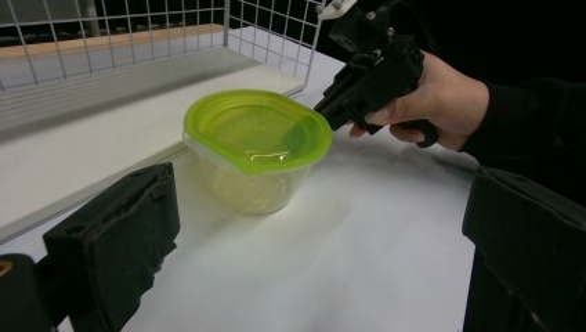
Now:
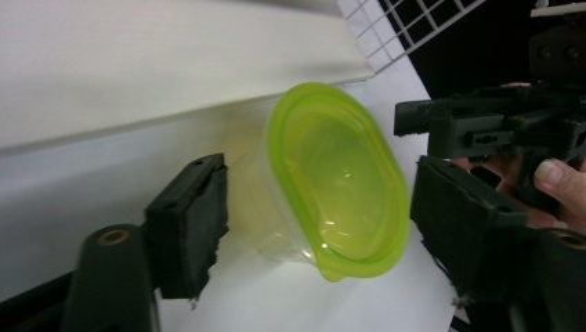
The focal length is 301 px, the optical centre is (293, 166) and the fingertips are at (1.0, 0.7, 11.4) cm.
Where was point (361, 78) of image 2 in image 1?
[294, 89]
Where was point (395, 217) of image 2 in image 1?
[315, 127]
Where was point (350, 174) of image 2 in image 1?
[265, 127]
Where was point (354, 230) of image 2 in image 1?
[289, 147]
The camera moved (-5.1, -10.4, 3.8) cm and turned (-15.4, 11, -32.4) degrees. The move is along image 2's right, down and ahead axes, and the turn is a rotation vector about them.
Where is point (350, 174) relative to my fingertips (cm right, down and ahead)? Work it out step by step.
Same point in image 1: (265, 127)
Lens distortion: small
With the camera's turn undone = (265, 127) rotated by (15.4, -11, 32.4) degrees = (256, 14)
Parallax in y = 14 - 174 = -160 px
Pixels from centre = 14 - 166 = -152 px
Depth = (focal length * move down - pixels from centre * move ahead) / parallax = (301 * (-10.4) - (-152) * 3.8) / (-160) = (-3130.4 - (-577.6)) / (-160) = -2552.8 / (-160) = 16.0 cm
Right of the camera = (x - centre x) * depth / focal length = (350 - 293) * 16.0 / 301 = 3.0 cm
Down from the camera = (y - centre y) * depth / focal length = (174 - 166) * 16.0 / 301 = 0.4 cm
From the fingertips = (right, down, depth) - fingertips = (3.0, 0.4, 16.0) - (1.0, 0.7, 11.4) = (2.0, -0.3, 4.6) cm
Would closing now pinch that exact spot? no
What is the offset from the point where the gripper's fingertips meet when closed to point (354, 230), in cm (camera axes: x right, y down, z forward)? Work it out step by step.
Same point in image 1: (289, 147)
Lens distortion: small
With the camera's turn undone = (289, 147) rotated by (15.4, -11, 32.4) degrees = (267, 50)
Parallax in y = 50 - 230 = -180 px
Pixels from centre = 50 - 166 = -116 px
Depth = (focal length * move down - pixels from centre * move ahead) / parallax = (301 * (-10.4) - (-116) * 3.8) / (-180) = (-3130.4 - (-440.8)) / (-180) = -2689.6 / (-180) = 14.9 cm
Right of the camera = (x - centre x) * depth / focal length = (354 - 293) * 14.9 / 301 = 3.0 cm
Down from the camera = (y - centre y) * depth / focal length = (230 - 166) * 14.9 / 301 = 3.2 cm
From the fingertips = (right, down, depth) - fingertips = (3.0, 3.2, 14.9) - (1.0, 0.7, 11.4) = (2.0, 2.5, 3.5) cm
Would closing now pinch that exact spot? no
